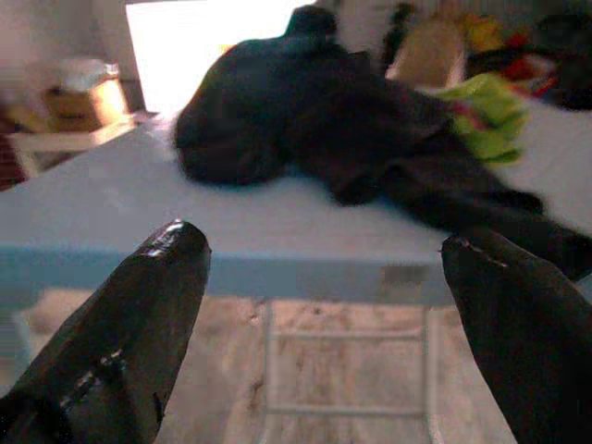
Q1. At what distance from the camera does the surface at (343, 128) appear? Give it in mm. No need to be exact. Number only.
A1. 317

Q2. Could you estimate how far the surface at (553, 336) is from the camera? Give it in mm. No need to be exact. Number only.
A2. 62

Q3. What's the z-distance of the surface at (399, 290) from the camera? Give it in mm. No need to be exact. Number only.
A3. 235

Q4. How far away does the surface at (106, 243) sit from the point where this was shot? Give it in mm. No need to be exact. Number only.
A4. 234

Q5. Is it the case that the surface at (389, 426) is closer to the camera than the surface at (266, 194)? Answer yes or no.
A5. No

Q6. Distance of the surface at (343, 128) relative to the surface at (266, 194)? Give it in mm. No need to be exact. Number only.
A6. 90

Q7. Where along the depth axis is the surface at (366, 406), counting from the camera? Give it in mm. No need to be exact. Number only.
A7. 966

